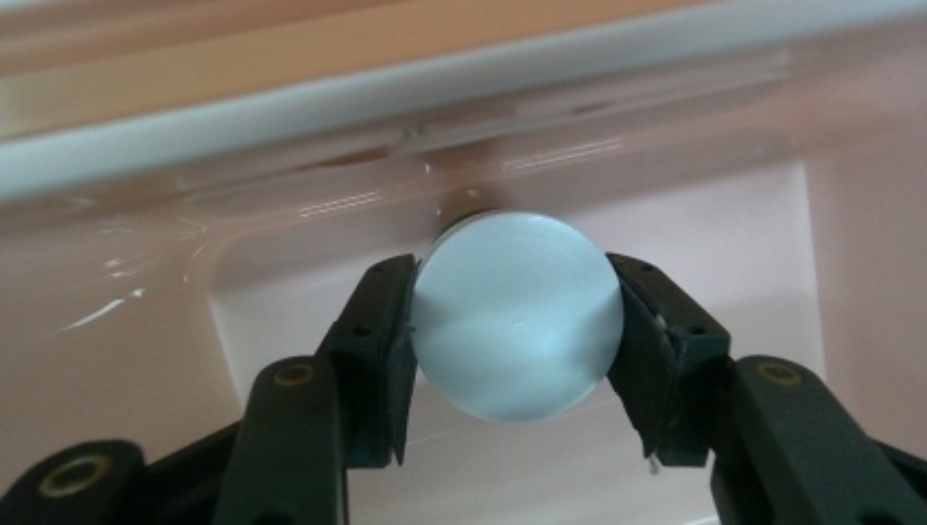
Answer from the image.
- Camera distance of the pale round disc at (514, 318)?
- The depth is 3.4 inches.
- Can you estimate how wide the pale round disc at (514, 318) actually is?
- Probably around 1.5 inches.
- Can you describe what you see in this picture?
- My black gripper fingers are holding an object with a pale blue round top above the inside of a light-coloured bin or drawer.
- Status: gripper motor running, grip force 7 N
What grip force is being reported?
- The reported grip force is 7 N.
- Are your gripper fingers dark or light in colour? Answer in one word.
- Dark
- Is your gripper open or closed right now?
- Closed around an object
